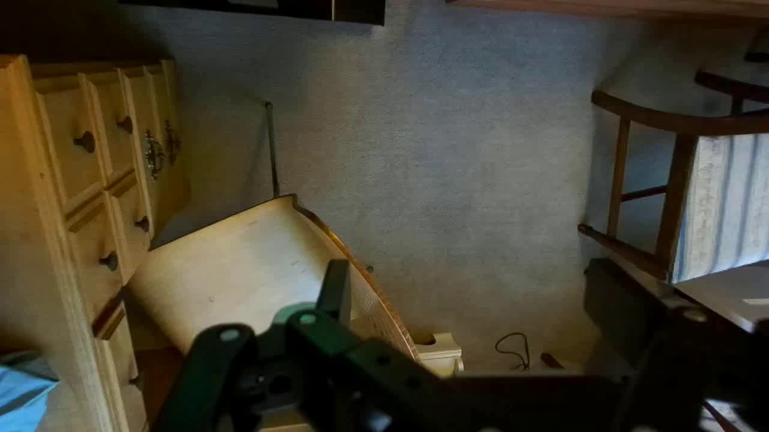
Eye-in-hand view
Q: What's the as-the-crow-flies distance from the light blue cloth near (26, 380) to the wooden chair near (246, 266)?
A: 468 mm
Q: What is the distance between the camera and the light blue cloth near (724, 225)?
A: 1160 mm
